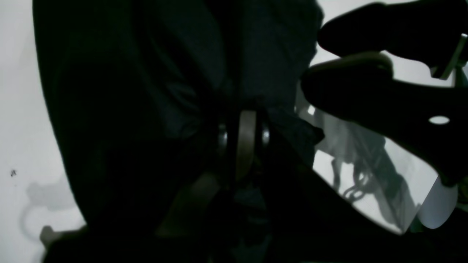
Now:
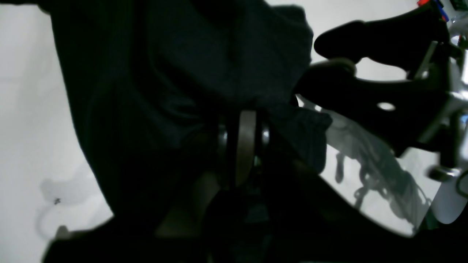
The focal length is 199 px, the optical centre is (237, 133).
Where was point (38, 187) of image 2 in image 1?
out of view
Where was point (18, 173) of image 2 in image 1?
out of view
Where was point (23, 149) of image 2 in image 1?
out of view
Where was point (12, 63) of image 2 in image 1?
out of view
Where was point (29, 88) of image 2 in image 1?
out of view
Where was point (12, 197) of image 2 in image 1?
out of view
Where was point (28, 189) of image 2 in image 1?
out of view
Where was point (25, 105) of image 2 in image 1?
out of view
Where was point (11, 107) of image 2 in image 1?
out of view
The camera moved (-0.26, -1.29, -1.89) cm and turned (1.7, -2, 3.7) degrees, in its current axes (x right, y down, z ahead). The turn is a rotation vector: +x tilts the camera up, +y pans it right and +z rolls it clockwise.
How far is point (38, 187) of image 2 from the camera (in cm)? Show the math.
In image 1: out of view, so can't triangulate
Depth ≈ 12.4 cm
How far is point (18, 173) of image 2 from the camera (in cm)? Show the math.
In image 1: out of view, so can't triangulate
Depth ≈ 12.1 cm
